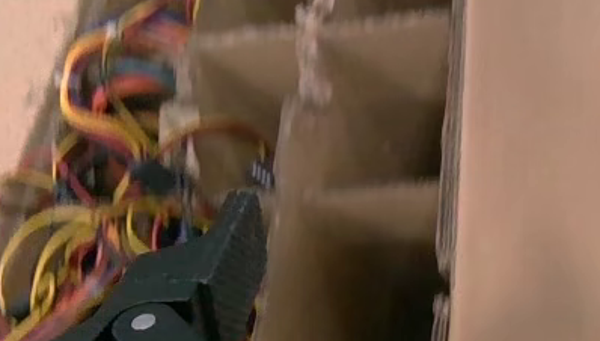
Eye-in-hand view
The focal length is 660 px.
How distant is pixel <529, 165> from pixel <388, 127>? Report lengths in millimeters. 144
How distant is pixel <237, 166> from pixel <92, 186>? Report lengths in millimeters. 80
How distant is pixel <296, 211> from pixel <599, 113>? Report lengths in millimeters. 156
Answer this for the image: pixel <296, 211> closer to the camera than pixel <388, 127>? Yes or no? Yes.
Looking at this photo, what's the depth of pixel <599, 113>? Report lengths in millimeters. 293
Which object lies further away from the lens, pixel <529, 165> or pixel <237, 166>? pixel <237, 166>
What's the depth of pixel <358, 316> in this frame? Report lengths in millimeters. 383
